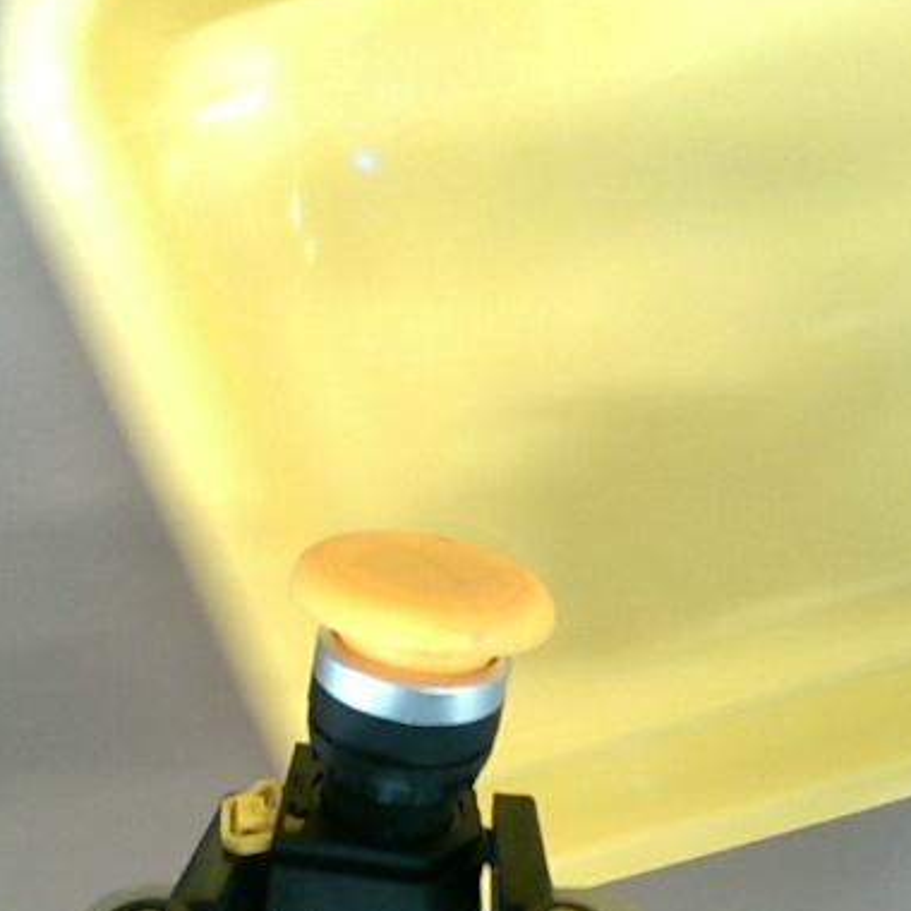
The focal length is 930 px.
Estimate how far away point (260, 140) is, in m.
0.213
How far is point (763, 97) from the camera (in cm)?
21.7
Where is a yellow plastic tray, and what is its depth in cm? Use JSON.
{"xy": [744, 279], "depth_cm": 23.3}
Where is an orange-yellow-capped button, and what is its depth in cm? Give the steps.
Location: (425, 602)
Edges: (292, 589), (552, 616)
Size in the image = sqrt((552 - 292)^2 + (616 - 589)^2) = 261 px
Actual size ≈ 3.9 cm
Depth = focal length * actual size / size in the image = 930 * 3.9 / 261 = 13.9 cm
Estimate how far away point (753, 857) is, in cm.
30.3
